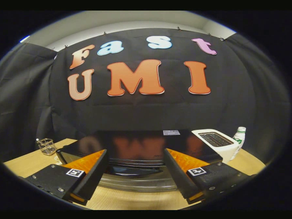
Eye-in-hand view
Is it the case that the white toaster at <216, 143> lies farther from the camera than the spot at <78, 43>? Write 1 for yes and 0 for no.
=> 0
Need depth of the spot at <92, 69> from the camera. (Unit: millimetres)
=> 705 millimeters
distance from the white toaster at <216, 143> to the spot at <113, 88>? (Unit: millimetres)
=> 693 millimeters
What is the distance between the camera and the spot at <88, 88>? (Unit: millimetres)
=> 727 millimeters
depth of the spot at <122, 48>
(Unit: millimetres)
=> 667 millimeters
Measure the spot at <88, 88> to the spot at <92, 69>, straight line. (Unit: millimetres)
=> 183 millimeters
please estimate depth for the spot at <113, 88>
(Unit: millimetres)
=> 710 millimeters
